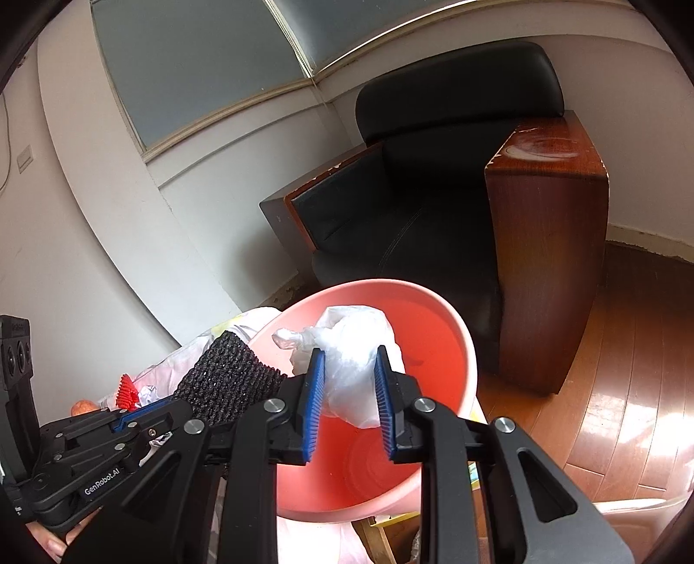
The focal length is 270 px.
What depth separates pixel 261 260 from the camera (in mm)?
1255

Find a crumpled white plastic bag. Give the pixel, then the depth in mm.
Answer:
(355, 361), 115 mm

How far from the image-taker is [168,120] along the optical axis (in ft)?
2.536

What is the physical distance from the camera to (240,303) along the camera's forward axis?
1.229 m

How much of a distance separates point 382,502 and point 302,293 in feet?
4.125

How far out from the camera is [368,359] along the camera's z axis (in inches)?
4.59

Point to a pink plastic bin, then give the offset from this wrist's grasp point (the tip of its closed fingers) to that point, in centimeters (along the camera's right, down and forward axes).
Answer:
(454, 330), offset (7.8, -0.4, 5.6)

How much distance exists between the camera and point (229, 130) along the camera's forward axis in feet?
3.142

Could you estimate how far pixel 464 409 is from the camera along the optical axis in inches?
4.97

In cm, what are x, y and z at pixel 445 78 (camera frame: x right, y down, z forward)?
(32.2, -68.7, 64.3)

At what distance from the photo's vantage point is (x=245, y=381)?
0.580ft

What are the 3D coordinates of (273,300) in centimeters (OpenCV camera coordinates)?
(-37.5, 7.0, 131.3)

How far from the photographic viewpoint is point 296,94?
1103 mm

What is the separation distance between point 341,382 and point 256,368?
0.334 ft

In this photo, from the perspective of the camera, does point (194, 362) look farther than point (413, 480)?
Yes

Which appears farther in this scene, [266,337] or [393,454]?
[266,337]

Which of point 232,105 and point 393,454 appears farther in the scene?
point 232,105

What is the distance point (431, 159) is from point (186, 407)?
2.970 feet

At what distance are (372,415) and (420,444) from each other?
52mm
